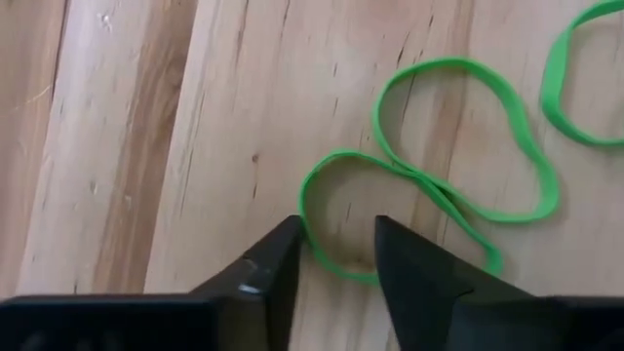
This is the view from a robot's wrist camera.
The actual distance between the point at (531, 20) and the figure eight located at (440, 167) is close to 56 millimetres.
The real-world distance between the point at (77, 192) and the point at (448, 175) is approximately 124 millimetres.
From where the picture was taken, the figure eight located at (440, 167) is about 104 millimetres away.
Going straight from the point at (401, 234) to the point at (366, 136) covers 34 millimetres.
